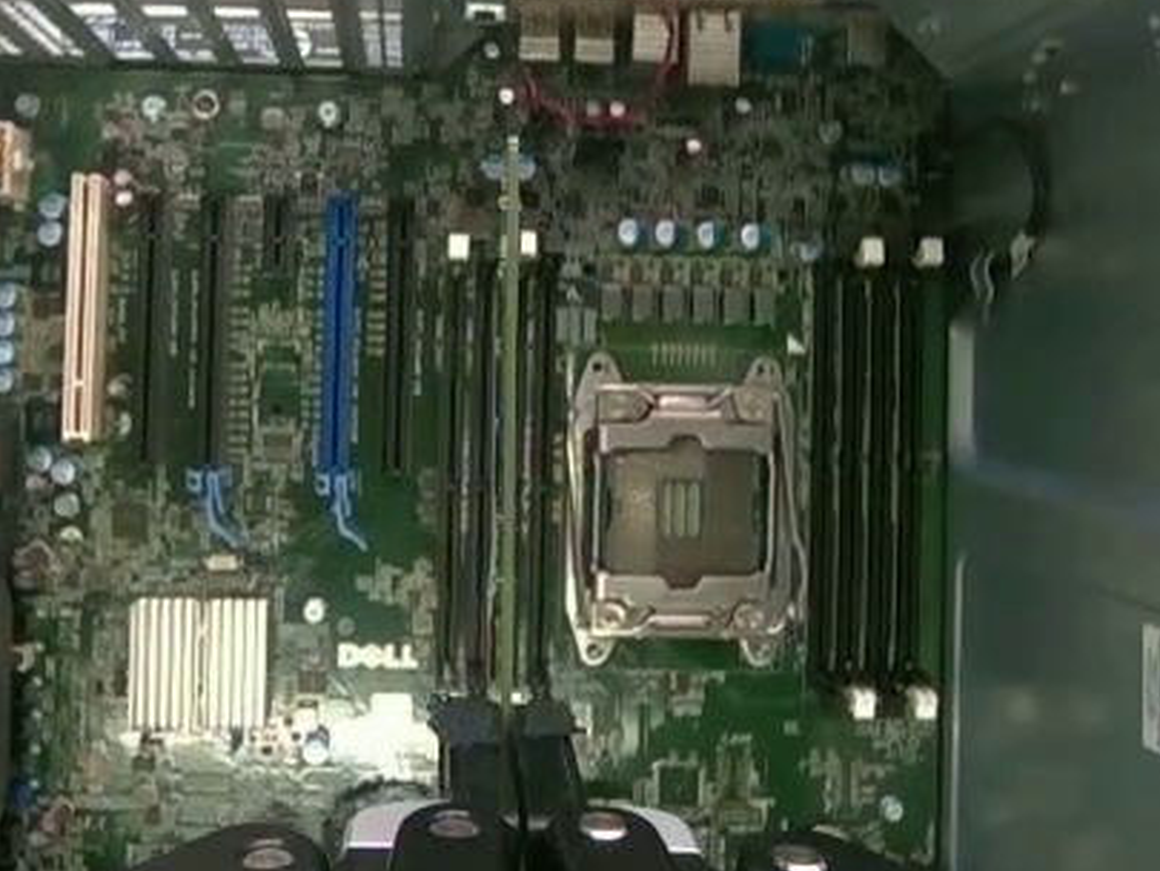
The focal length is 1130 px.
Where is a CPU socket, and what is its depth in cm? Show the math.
Pixel: (683, 525)
Edge pixels: (685, 385), (685, 637)
Size in pixels = 637 - 385 = 252 px
Actual size ≈ 8.3 cm
Distance from the camera = focal length * actual size / size in pixels = 1130 * 8.3 / 252 = 37.2 cm
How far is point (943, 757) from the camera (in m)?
0.377
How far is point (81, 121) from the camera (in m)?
0.376
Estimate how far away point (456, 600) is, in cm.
37.2
